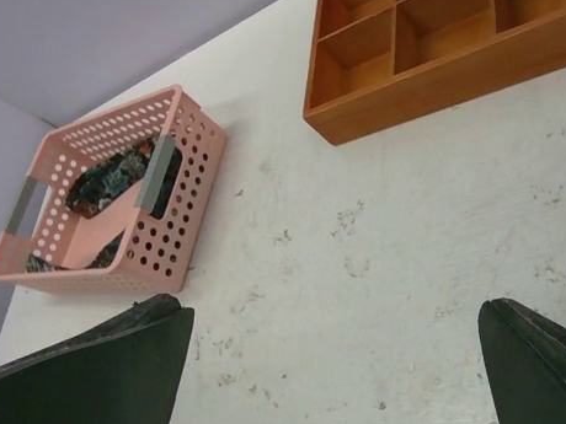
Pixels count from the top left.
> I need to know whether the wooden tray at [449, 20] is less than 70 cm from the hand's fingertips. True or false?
true
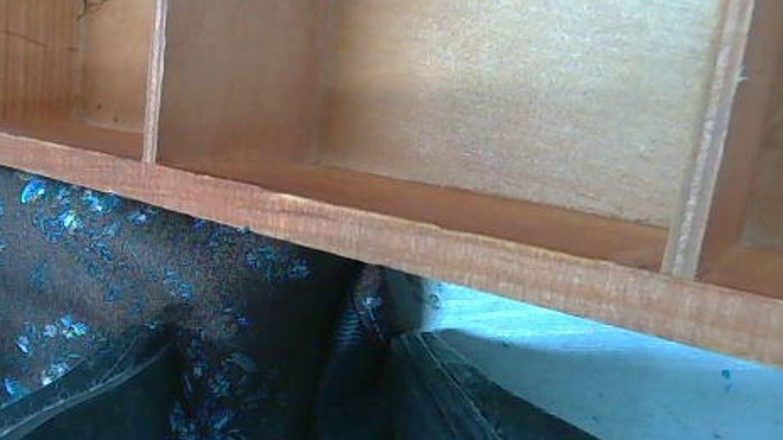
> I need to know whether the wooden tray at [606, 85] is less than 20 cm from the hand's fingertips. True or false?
true
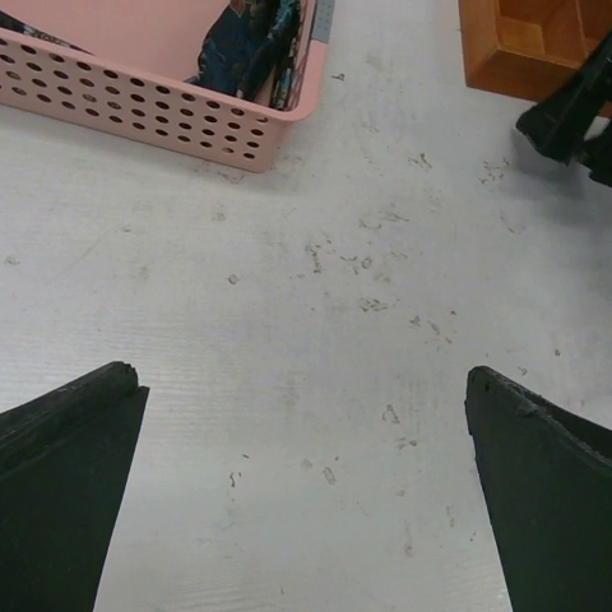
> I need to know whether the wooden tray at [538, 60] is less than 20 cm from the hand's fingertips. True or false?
false
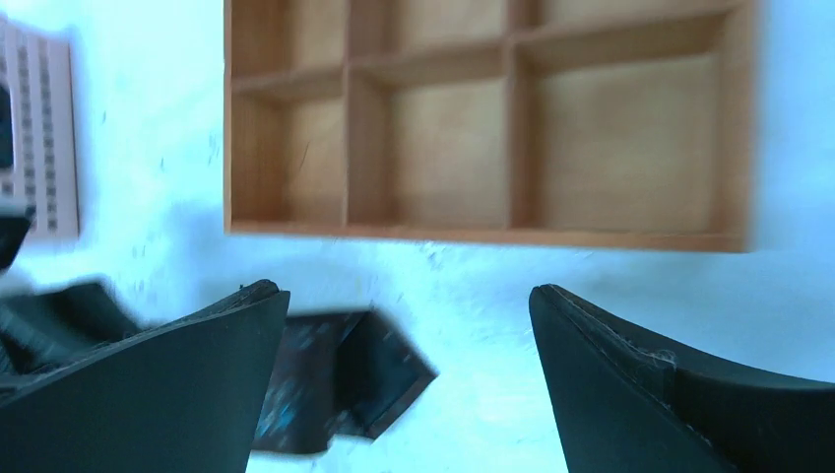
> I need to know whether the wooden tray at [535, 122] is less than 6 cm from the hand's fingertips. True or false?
false
